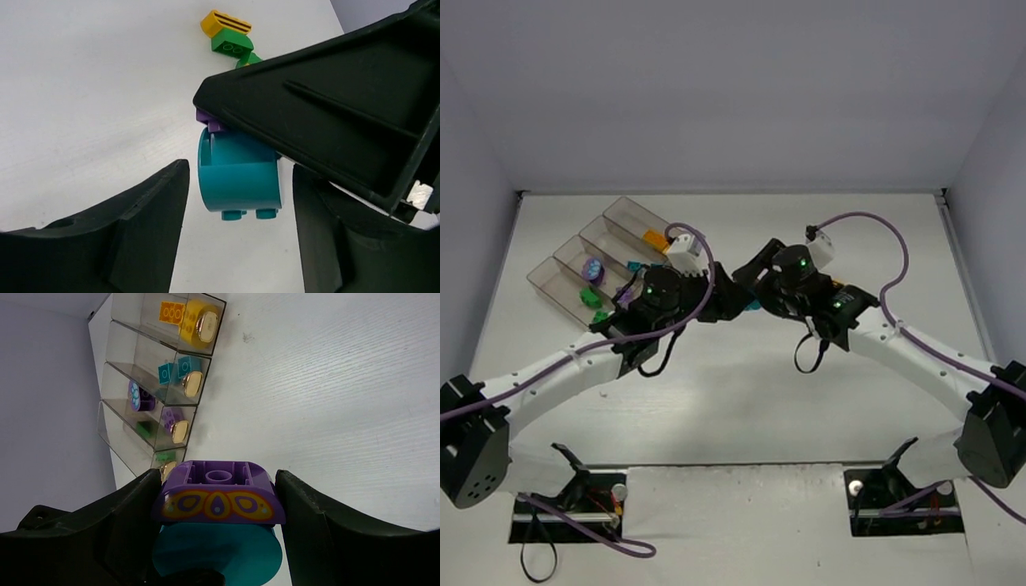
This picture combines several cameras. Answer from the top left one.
Does the loose yellow brick at (225, 21) appear on the right-hand side relative to the gripper?
Answer:
Nope.
my fingertips and the cyan brick at (238, 182), less than 40 millimeters apart?
Answer:
Yep.
find the forward offset of the loose yellow brick at (225, 21) from the fingertips along the approach axis
Answer:
Looking down the gripper's axis, the fingertips are behind the loose yellow brick at (225, 21) by 275 millimeters.
